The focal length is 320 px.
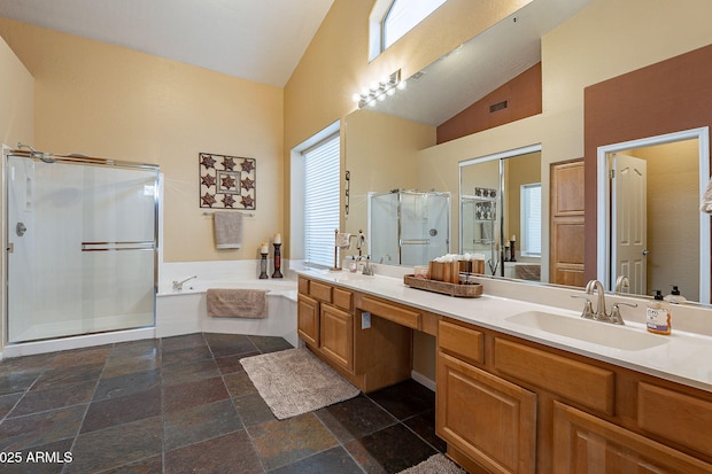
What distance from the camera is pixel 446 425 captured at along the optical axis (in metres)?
1.48

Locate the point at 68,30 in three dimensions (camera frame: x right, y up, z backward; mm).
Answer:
(-3023, 2173, -3385)

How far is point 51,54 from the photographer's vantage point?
3346 mm

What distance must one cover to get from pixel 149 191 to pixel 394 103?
9.59ft

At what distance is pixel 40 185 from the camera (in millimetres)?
3243

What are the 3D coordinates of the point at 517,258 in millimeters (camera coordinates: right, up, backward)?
(883, -119, -1760)

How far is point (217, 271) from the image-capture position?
4194 millimetres

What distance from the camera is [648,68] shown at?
4.17ft

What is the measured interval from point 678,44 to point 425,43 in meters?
1.51

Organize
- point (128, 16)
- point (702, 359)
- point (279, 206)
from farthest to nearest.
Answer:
1. point (279, 206)
2. point (128, 16)
3. point (702, 359)

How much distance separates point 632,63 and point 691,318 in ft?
3.35

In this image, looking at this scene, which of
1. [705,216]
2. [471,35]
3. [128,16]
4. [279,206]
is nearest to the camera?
[705,216]

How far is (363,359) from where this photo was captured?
221cm

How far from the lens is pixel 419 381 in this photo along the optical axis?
2393mm

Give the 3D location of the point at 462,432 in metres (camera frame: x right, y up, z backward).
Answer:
(0.46, -0.85, -1.41)

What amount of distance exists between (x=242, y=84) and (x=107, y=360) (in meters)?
3.53

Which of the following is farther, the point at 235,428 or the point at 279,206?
the point at 279,206

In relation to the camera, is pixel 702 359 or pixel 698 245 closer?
pixel 702 359

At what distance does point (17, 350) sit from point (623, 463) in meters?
4.14

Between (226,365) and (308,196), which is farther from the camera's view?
(308,196)

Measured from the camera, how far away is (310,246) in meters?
4.37

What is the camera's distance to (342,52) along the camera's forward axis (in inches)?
130

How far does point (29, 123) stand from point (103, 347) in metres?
2.33
